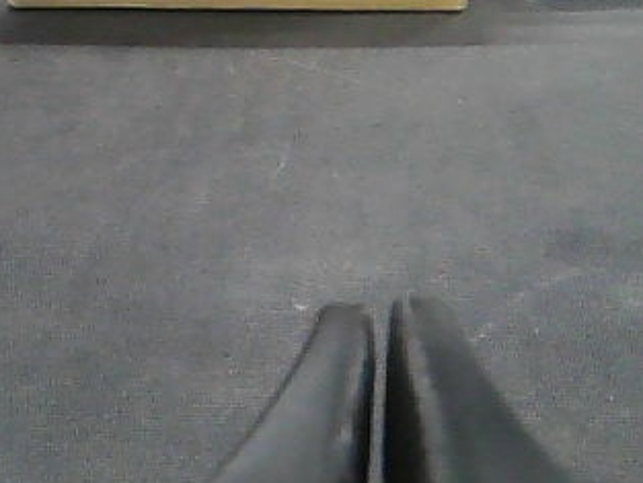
I'd like to know which is nearer the camera: the spot at pixel (438,206) or the spot at pixel (7,319).

The spot at pixel (7,319)

Does the spot at pixel (222,95) appear closer to the camera than the spot at pixel (249,177) in this picture? Return a boolean.

False

What's the 3D distance the spot at pixel (422,430) to the spot at pixel (222,95)? A rough figure will do.

68 cm

Work out whether the spot at pixel (446,216) or the spot at pixel (422,430) is the more distant one.

The spot at pixel (446,216)

